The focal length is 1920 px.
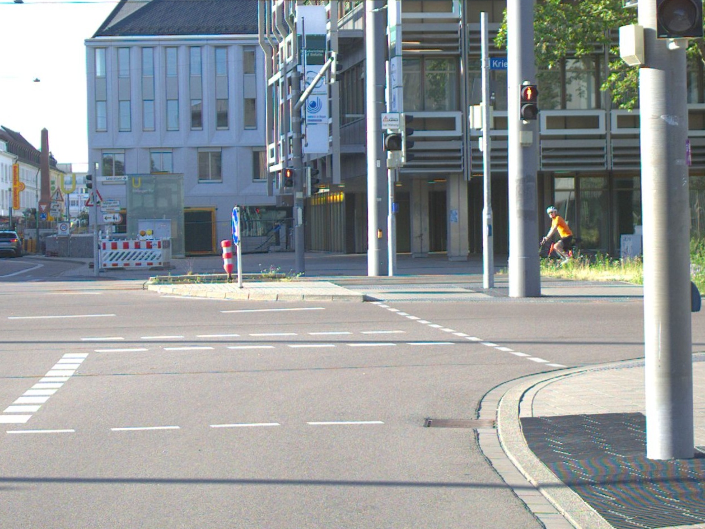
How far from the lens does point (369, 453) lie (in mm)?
12035

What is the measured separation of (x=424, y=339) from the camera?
868 inches

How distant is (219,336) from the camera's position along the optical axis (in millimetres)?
22704

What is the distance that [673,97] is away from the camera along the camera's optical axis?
68.4m

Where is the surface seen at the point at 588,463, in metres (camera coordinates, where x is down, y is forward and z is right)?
(1.18, 11.57, 1.41)

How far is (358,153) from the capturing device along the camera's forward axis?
67.0 meters

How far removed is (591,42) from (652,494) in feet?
188

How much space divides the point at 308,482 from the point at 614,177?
61217 mm

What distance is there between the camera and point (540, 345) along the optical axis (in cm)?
2139

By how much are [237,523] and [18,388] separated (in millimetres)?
7375

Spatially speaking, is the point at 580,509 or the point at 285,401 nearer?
the point at 580,509

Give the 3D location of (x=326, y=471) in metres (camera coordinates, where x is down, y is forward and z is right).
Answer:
(1.20, 11.27, -0.15)

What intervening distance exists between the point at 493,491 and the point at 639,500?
0.85 m

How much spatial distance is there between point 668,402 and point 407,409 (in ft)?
6.65

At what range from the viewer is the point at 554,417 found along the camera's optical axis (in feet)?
46.0

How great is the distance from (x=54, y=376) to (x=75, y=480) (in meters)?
6.97

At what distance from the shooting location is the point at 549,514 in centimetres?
969

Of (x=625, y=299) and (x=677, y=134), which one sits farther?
(x=677, y=134)

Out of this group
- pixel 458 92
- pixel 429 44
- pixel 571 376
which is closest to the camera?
pixel 571 376

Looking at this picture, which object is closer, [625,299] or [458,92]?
[625,299]

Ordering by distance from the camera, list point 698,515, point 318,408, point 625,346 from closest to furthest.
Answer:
1. point 698,515
2. point 318,408
3. point 625,346

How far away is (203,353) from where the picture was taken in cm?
2026

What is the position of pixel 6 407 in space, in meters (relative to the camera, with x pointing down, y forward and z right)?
(1.09, 14.76, -2.67)
